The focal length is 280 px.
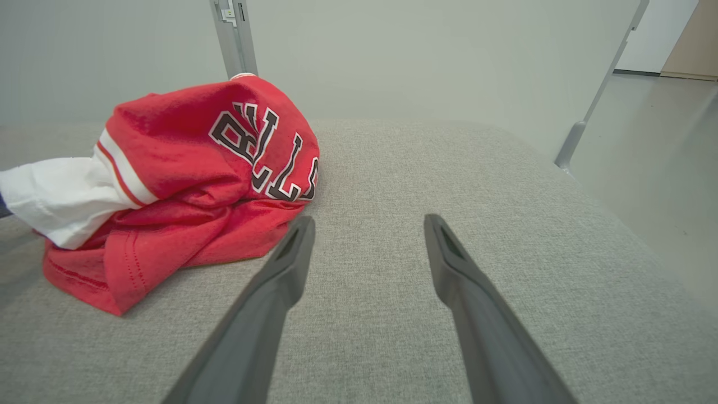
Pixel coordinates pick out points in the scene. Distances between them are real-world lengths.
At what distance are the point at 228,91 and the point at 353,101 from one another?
1.959ft

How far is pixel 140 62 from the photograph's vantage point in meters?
0.639

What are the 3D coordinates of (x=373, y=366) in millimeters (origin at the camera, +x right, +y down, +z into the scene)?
(9, 96, 159)

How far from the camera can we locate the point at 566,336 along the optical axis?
17.7cm

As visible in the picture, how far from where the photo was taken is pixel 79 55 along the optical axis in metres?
0.614

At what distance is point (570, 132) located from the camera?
86.3 centimetres

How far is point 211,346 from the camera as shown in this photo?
5.9 cm

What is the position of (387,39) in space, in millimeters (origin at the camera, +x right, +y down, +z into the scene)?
(72, -396, 670)

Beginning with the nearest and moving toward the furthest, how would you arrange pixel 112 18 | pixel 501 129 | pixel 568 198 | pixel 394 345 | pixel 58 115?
pixel 394 345 → pixel 568 198 → pixel 501 129 → pixel 112 18 → pixel 58 115

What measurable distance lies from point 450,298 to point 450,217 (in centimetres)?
18.7

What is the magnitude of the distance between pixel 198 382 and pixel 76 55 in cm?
93.0

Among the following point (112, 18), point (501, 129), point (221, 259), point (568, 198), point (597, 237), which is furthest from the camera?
point (112, 18)

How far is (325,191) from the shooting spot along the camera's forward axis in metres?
0.274

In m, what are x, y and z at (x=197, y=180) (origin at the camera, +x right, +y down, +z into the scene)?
(-0.114, -0.014, 0.194)

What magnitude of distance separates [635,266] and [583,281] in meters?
0.064

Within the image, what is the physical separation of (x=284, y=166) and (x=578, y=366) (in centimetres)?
24.2

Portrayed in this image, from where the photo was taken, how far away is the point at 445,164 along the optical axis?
33.2 cm

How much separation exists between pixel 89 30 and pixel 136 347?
0.797m

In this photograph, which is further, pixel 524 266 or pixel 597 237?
pixel 597 237

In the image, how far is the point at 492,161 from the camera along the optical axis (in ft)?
1.155

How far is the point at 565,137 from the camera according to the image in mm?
875

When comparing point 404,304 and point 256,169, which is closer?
point 404,304

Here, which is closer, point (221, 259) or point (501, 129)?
point (221, 259)
